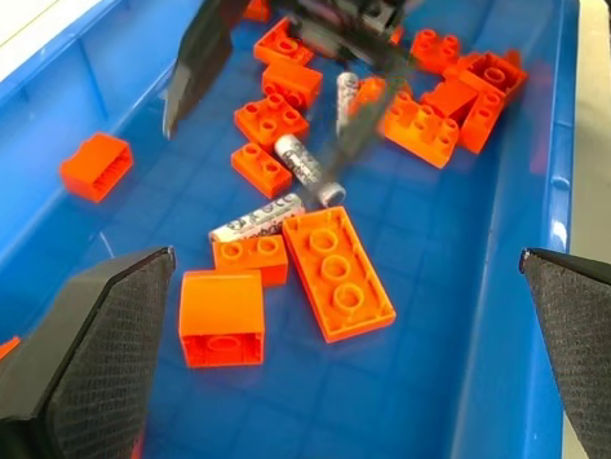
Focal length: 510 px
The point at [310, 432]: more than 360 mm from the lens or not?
no
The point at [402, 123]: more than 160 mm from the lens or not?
yes
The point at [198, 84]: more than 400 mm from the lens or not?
no
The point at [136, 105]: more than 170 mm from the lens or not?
yes
